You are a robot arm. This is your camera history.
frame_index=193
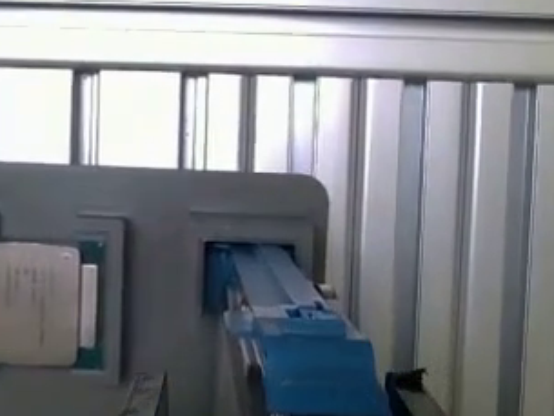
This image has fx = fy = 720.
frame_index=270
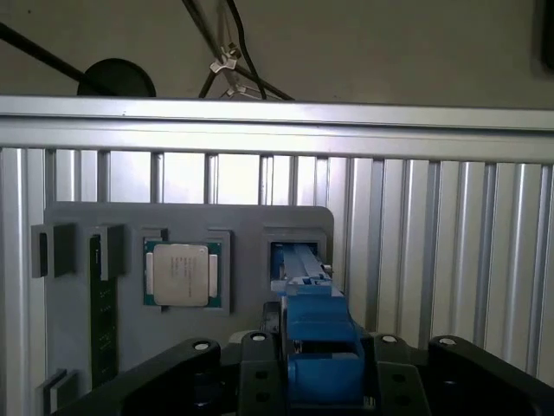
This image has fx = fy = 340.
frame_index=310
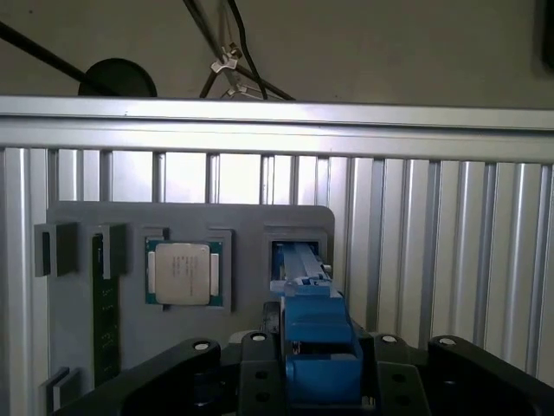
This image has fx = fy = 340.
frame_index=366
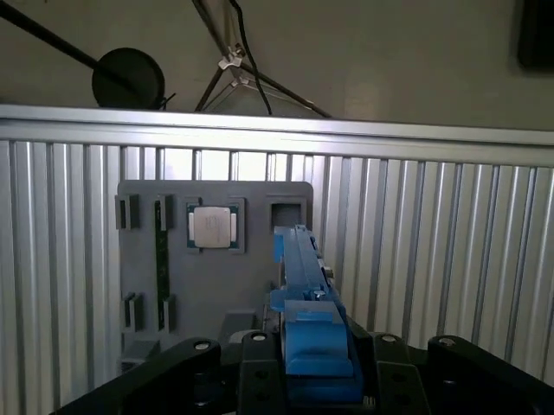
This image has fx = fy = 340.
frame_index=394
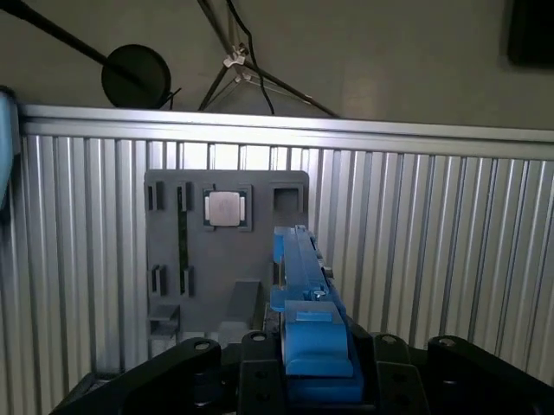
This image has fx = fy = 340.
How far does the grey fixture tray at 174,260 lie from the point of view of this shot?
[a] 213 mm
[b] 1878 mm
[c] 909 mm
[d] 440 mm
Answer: d
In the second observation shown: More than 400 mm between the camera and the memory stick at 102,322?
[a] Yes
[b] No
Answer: b
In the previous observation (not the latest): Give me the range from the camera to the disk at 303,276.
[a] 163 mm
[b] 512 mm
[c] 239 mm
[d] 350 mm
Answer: a
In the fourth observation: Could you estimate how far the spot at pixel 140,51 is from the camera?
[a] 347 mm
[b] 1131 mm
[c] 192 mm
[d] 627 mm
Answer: b
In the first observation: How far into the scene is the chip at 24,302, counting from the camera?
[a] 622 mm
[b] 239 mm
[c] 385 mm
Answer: b
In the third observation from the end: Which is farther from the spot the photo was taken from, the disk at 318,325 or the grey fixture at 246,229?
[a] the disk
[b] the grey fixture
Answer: b
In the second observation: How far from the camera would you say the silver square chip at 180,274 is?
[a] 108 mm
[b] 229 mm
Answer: b
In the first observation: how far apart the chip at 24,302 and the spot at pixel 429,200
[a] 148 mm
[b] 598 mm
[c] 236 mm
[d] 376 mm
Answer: a
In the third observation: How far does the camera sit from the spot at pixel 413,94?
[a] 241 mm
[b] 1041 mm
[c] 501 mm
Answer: b
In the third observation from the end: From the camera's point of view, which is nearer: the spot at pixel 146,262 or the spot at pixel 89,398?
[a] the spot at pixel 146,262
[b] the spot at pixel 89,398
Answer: b
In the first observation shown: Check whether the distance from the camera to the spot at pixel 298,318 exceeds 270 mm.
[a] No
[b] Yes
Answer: a
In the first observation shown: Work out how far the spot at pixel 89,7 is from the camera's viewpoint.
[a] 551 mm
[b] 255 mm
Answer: b
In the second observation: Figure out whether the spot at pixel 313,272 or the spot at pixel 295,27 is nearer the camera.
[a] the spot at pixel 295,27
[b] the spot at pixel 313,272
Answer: b
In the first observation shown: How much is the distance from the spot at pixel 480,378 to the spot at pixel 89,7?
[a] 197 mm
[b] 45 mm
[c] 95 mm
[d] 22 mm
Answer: a
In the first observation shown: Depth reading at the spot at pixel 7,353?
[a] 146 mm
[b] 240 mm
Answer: b
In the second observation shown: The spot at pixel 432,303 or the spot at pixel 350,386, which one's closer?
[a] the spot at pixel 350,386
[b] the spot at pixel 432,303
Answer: a
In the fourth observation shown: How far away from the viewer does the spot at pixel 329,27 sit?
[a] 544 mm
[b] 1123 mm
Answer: b
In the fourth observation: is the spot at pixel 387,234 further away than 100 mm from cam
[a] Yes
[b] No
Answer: a
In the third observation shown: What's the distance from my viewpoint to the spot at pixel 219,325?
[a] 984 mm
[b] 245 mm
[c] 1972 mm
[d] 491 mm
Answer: b
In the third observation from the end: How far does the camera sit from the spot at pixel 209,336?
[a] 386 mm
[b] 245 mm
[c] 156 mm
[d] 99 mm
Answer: b
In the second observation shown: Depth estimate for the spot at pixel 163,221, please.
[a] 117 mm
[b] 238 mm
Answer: b
